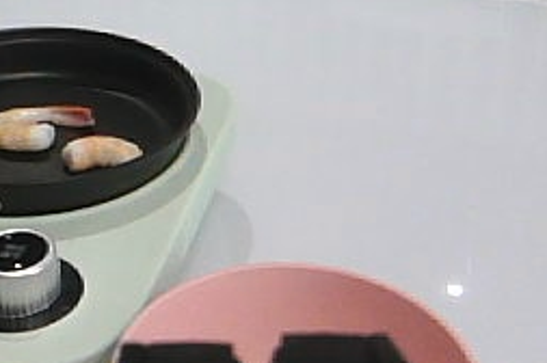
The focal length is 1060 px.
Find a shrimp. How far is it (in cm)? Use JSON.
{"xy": [91, 152], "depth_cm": 50.2}
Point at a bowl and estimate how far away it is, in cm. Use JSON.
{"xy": [245, 305], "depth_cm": 43.2}
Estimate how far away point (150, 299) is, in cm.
42.5
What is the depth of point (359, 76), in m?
0.733
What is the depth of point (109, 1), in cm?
83.7
